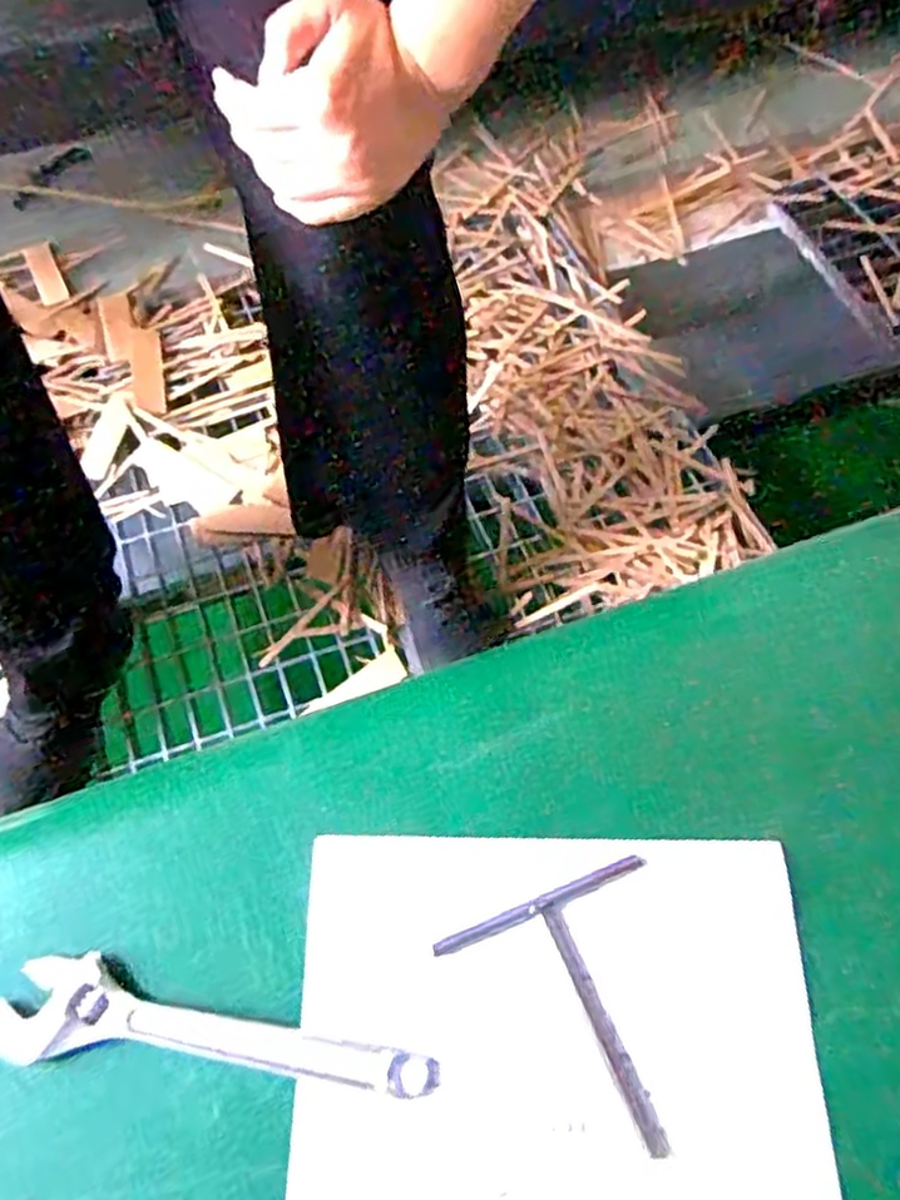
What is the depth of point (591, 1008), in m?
0.498
